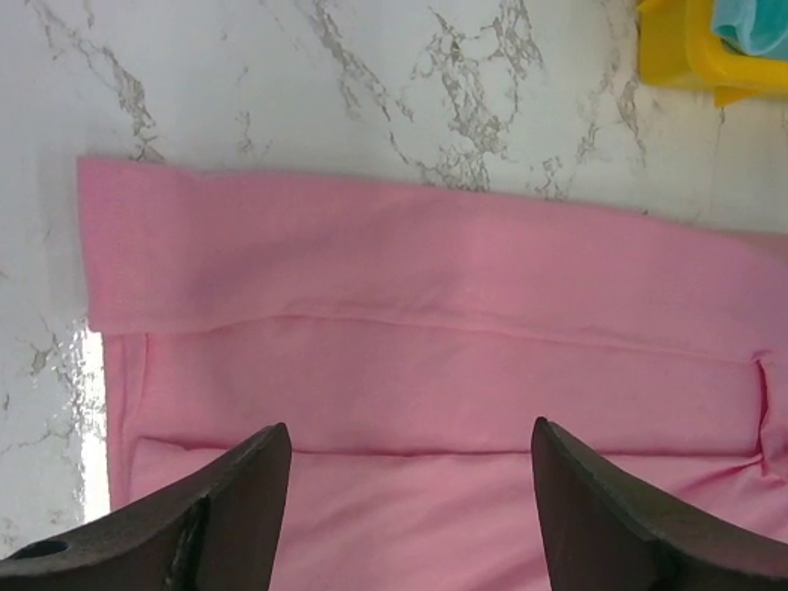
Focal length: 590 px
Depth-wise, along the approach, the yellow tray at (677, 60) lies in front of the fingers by 240mm.
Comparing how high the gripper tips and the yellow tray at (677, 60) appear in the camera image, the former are lower.
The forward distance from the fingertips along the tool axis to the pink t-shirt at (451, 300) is 145mm.
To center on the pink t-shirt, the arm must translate right.
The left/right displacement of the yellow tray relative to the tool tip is 142mm to the right.
